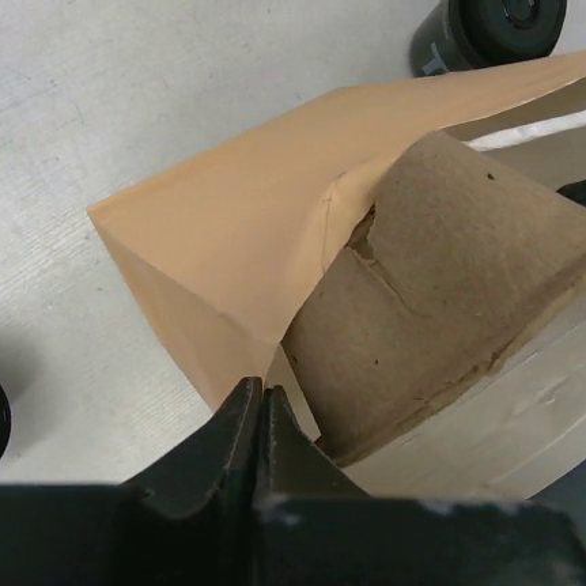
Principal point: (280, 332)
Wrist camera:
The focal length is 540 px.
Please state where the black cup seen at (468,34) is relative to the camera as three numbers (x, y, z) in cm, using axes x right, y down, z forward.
13.0, -20.5, 36.4
